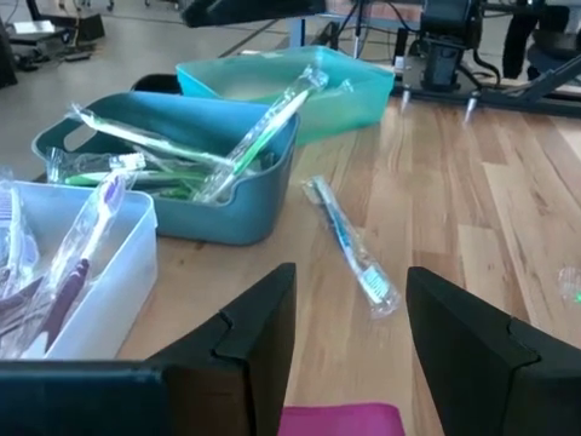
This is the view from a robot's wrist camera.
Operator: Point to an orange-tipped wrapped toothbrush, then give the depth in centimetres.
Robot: No orange-tipped wrapped toothbrush visible.
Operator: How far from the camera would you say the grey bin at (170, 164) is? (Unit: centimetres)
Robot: 36.2cm.
